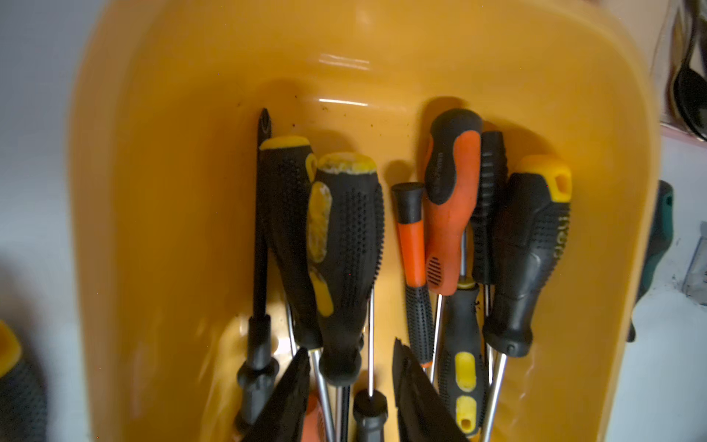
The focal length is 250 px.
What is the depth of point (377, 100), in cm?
11.2
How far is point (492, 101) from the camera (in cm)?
10.5
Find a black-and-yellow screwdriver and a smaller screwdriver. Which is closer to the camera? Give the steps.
Black-and-yellow screwdriver: at (344, 217), depth ~ 7.1 cm
Smaller screwdriver: at (408, 192), depth ~ 11.3 cm
Depths: 7.1 < 11.3
Closer: black-and-yellow screwdriver
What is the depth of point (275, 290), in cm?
11.2
